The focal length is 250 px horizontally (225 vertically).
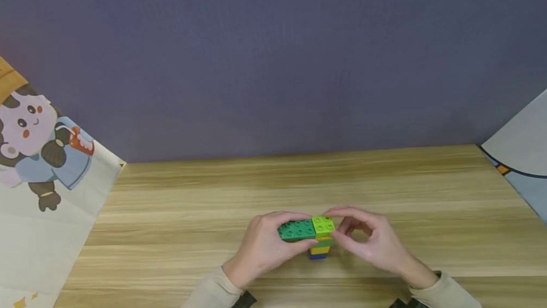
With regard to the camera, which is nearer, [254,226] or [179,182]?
[254,226]

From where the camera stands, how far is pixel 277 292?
47.6cm

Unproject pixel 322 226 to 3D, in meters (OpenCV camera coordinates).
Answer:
(0.079, 0.132, 0.416)

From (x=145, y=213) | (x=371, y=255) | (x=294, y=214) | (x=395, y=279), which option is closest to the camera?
(x=371, y=255)

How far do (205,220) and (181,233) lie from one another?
0.209 feet

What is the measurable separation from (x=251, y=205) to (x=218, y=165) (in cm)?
17.3

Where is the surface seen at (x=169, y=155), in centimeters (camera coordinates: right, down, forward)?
(-31.0, 0.5, 72.5)

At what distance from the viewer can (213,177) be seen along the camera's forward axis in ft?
2.23

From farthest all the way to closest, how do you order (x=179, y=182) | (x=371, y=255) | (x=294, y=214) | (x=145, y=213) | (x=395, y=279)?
(x=179, y=182), (x=145, y=213), (x=395, y=279), (x=294, y=214), (x=371, y=255)

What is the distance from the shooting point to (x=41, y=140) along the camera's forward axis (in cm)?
47.0

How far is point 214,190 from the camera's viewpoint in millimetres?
645

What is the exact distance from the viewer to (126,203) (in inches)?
24.62

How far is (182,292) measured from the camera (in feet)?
1.56

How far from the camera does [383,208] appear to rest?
1.940ft

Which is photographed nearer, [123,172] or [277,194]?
[277,194]

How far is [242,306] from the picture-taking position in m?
0.38

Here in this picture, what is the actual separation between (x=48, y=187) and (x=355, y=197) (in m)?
0.67

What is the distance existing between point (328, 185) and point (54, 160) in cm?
62.2

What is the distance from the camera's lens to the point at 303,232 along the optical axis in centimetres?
41.3

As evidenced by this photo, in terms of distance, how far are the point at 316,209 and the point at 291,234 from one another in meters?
0.20

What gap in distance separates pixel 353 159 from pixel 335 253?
0.28m

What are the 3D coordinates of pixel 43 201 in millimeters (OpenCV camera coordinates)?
(-453, 104, 454)

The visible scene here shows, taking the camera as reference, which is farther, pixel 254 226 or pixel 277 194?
pixel 277 194
